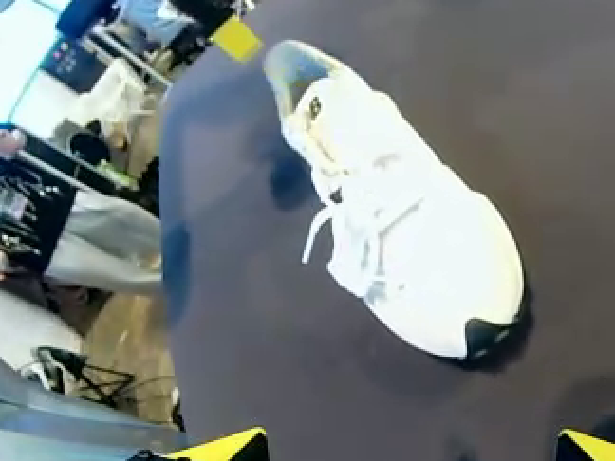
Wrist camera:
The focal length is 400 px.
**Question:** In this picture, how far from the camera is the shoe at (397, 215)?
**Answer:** 22.2cm

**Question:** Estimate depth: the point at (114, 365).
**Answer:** 229.0cm

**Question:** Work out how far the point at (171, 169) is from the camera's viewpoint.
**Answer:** 67.0cm

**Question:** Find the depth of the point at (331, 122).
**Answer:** 26.6cm

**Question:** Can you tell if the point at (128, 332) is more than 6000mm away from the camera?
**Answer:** no

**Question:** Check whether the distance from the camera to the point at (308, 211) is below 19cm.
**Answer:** no

